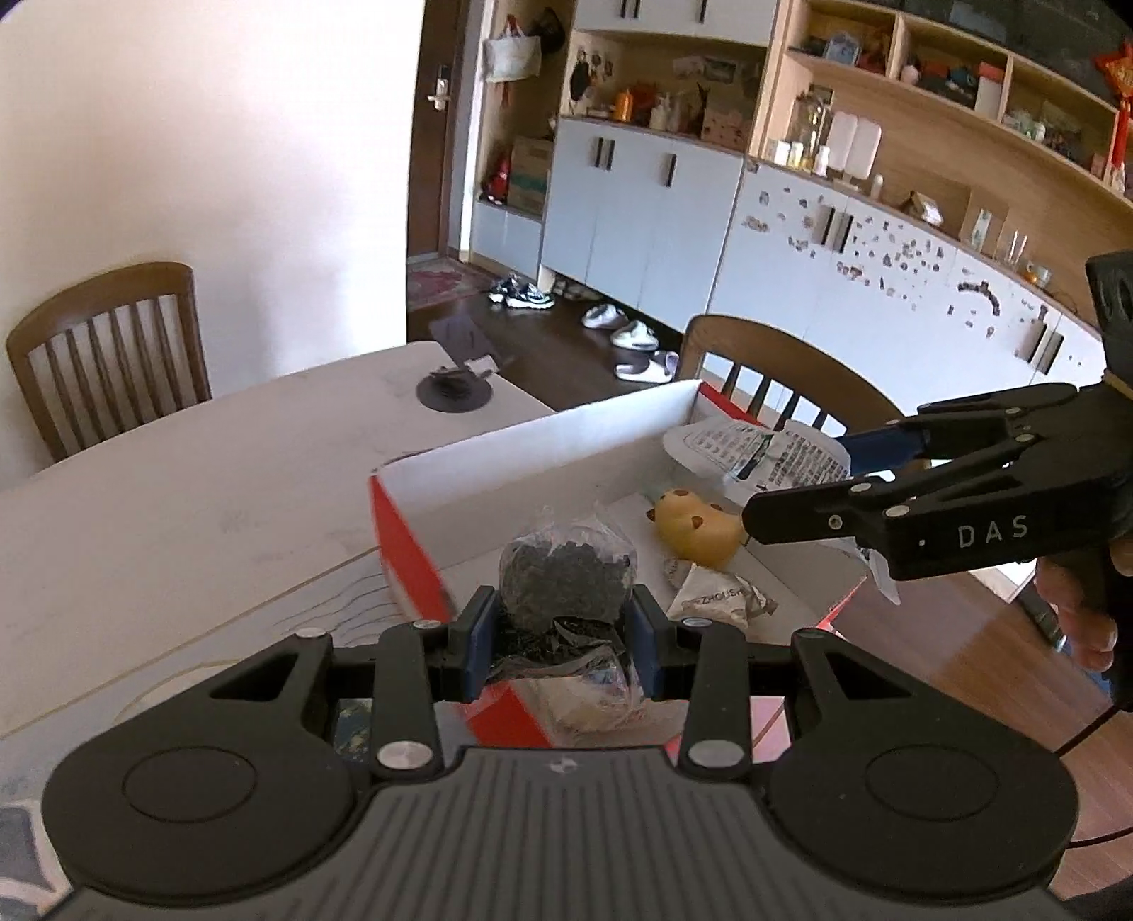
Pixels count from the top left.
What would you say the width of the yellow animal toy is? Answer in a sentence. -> The width across the yellow animal toy works out to 4.8 centimetres.
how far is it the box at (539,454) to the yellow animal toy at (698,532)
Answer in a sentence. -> The actual distance between the box and the yellow animal toy is close to 13.0 centimetres.
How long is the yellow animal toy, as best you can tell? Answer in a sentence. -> Based on the photo, the length of the yellow animal toy is estimated at 7.3 centimetres.
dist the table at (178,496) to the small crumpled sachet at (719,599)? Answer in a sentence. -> The estimated distance from the small crumpled sachet to the table is 45.4 centimetres.
